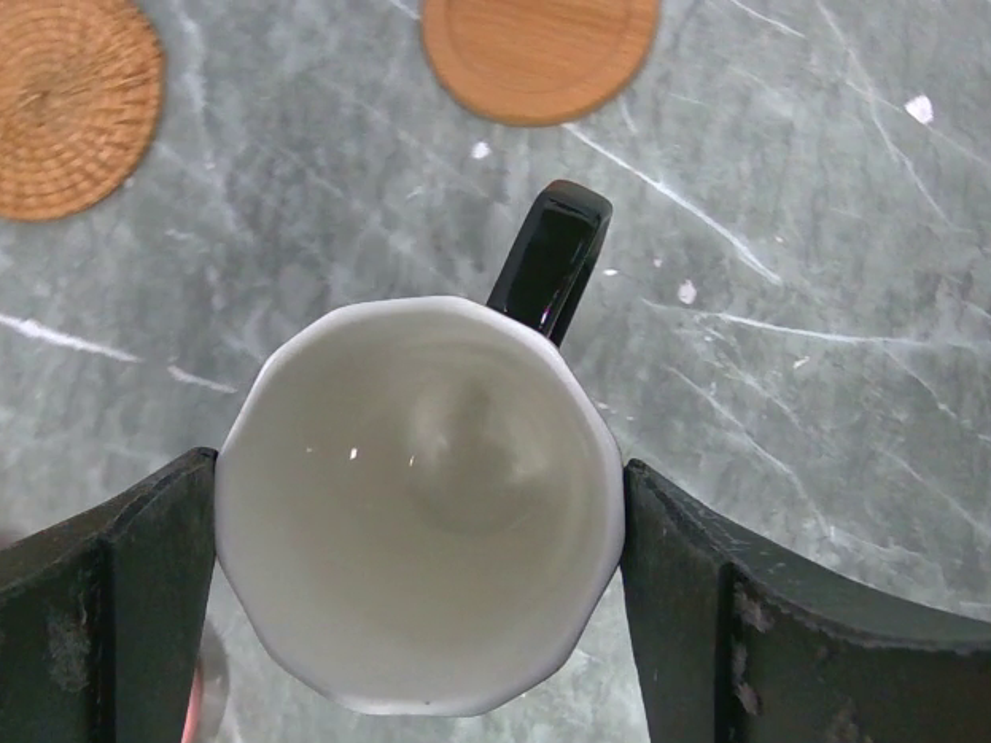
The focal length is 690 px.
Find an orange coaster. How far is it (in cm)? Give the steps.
Position in the image: (543, 54)
Edge pixels: (430, 63), (643, 63)
Span in the image = 643 - 430 = 213 px
Actual span ≈ 8.0 cm
Distance = focal length * actual span / span in the image = 690 * 8.0 / 213 = 25.9 cm
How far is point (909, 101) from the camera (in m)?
0.247
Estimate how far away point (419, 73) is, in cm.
27.0
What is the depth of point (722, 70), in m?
0.256
